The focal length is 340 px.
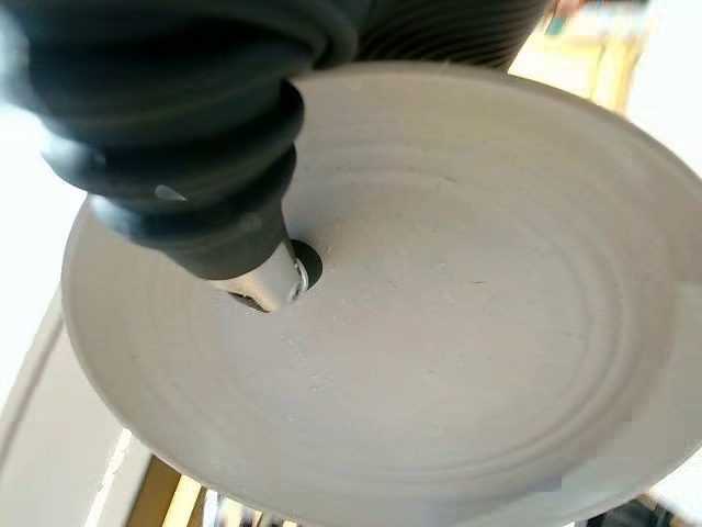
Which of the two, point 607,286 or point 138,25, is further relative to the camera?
point 607,286

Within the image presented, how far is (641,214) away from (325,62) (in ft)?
0.324

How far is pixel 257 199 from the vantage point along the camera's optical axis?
0.246ft

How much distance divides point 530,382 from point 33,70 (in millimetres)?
180

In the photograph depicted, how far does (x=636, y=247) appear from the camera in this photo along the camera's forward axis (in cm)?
10.7

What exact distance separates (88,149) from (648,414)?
20.9 centimetres

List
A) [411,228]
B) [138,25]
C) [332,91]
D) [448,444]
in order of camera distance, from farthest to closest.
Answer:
[448,444] > [411,228] > [332,91] > [138,25]

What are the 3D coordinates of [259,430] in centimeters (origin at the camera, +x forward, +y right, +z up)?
(19.2, -4.2, -8.3)

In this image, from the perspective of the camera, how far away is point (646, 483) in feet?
0.473

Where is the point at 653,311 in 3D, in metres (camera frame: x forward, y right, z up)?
(0.121, 0.112, -0.011)

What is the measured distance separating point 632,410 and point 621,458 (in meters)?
0.023

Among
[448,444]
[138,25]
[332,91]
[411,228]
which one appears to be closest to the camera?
[138,25]

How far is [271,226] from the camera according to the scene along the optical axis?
86mm

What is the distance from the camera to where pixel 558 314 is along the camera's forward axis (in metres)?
0.133

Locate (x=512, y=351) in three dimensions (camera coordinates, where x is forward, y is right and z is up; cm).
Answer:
(14.6, 7.5, -3.0)

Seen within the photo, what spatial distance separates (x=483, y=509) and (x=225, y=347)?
0.170m

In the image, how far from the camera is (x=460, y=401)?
6.41 inches

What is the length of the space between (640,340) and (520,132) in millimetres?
105

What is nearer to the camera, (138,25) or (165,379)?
(138,25)

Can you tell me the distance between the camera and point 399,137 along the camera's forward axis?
0.100 m

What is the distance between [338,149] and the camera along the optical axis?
0.104 m

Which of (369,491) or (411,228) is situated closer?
(411,228)

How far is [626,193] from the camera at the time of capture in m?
0.097
